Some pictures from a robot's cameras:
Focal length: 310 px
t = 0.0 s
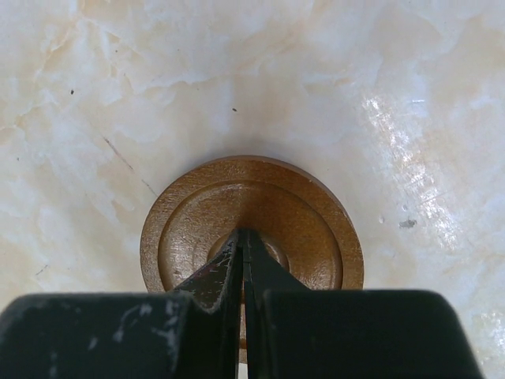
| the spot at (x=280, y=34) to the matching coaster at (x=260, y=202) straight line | 0.072 meters. |
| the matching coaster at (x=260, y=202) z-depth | 0.142 meters. |
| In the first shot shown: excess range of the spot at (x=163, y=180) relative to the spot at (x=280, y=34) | 0.027 meters. |
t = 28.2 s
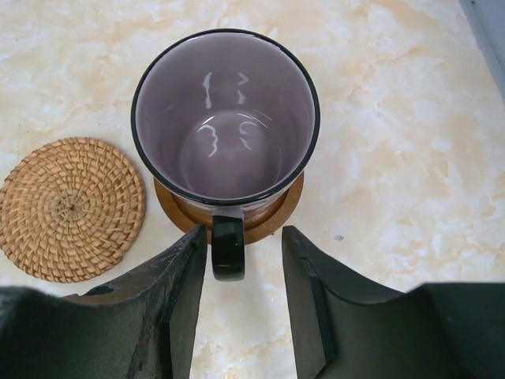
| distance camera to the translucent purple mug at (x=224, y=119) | 0.200 meters. |
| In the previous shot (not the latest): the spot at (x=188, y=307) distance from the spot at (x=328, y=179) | 0.118 meters. |
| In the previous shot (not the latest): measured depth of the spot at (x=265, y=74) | 0.134 meters. |
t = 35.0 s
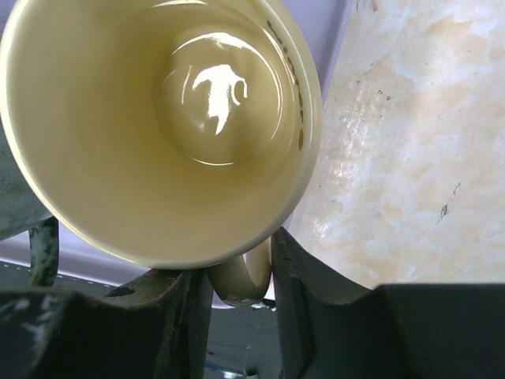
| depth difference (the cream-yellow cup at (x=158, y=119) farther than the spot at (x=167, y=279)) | 0.046 meters. |
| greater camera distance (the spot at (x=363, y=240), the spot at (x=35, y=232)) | The spot at (x=363, y=240). |
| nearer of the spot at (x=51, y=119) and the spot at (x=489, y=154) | The spot at (x=51, y=119). |
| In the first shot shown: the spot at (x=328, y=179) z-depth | 0.141 meters. |
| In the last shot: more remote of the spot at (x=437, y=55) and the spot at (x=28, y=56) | The spot at (x=437, y=55). |
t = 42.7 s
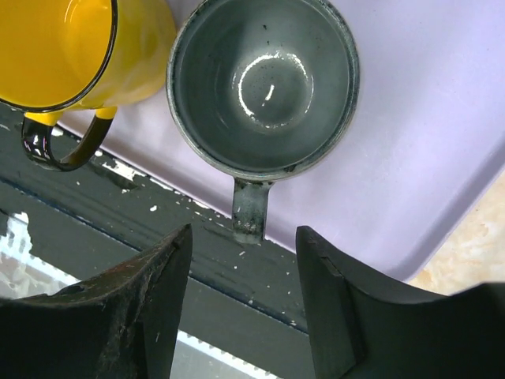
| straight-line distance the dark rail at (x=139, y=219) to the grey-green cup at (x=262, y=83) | 0.143 meters. |
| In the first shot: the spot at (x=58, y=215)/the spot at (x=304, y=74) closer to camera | The spot at (x=304, y=74). |
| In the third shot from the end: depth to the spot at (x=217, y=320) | 0.215 meters. |
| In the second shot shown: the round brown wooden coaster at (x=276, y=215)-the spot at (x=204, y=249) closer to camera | The spot at (x=204, y=249). |
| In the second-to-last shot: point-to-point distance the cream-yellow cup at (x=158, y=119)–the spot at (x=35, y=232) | 0.097 meters. |
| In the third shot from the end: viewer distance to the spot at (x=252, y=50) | 0.160 meters. |
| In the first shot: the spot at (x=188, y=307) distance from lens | 0.033 meters. |
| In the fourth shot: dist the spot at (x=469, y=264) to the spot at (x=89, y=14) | 0.318 meters. |
